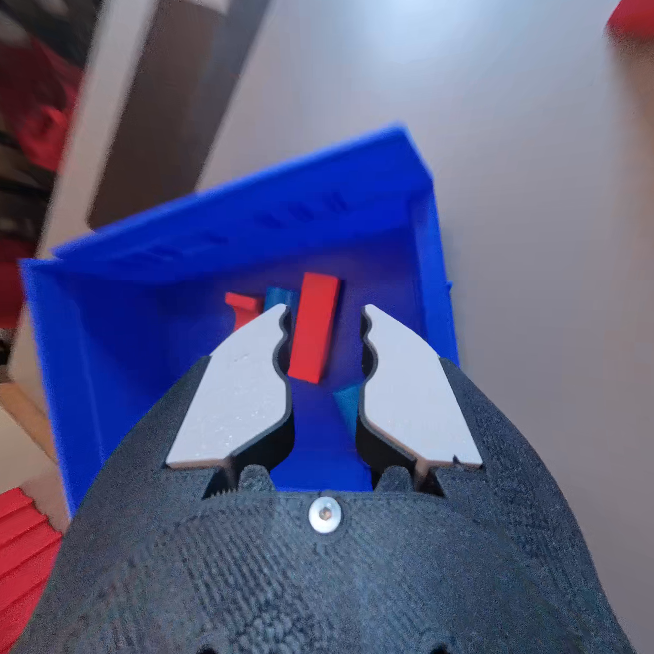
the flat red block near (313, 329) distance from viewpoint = 22.9 cm
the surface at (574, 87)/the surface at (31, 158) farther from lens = the surface at (31, 158)
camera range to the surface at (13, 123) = 110.2 cm
